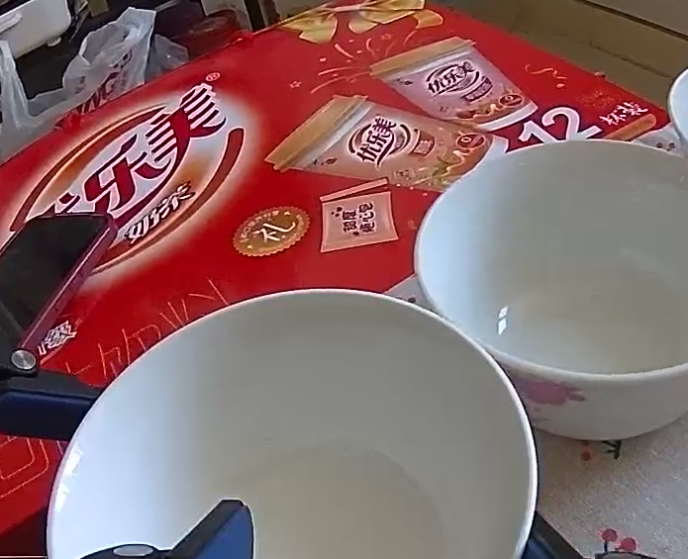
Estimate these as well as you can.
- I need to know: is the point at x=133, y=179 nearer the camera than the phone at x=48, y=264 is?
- No.
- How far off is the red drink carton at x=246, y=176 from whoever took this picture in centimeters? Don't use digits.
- Forty-three centimetres.
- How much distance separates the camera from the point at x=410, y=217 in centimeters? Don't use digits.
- Thirty-six centimetres.
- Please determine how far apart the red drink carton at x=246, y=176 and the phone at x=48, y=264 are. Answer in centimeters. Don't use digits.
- Thirteen centimetres.
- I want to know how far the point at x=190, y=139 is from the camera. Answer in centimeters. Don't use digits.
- Forty-seven centimetres.
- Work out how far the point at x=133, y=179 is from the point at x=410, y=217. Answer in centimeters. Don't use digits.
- Nineteen centimetres.
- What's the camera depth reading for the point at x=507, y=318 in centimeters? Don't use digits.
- Twenty-five centimetres.
